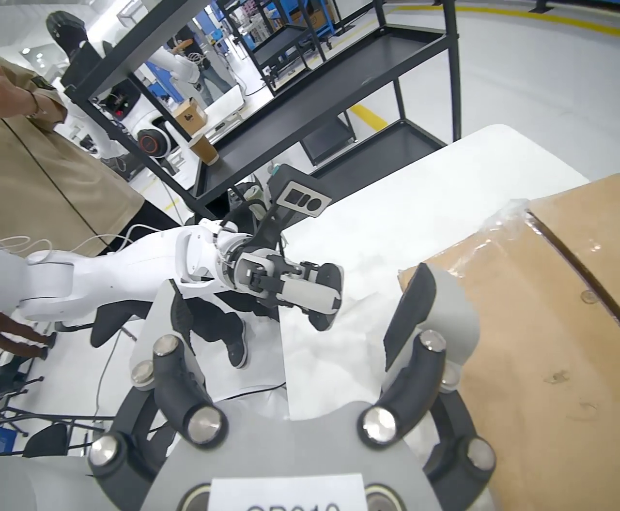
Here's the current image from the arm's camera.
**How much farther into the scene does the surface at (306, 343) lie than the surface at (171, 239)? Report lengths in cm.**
6.8

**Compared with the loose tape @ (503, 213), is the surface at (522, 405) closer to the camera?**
yes

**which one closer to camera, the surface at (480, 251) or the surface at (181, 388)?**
surface at (181, 388)

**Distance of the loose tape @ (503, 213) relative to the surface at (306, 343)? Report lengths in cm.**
34.5

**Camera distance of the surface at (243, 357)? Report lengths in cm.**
103.3

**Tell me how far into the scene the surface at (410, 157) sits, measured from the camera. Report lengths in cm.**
80.5

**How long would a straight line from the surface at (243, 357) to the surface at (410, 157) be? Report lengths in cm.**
104.8

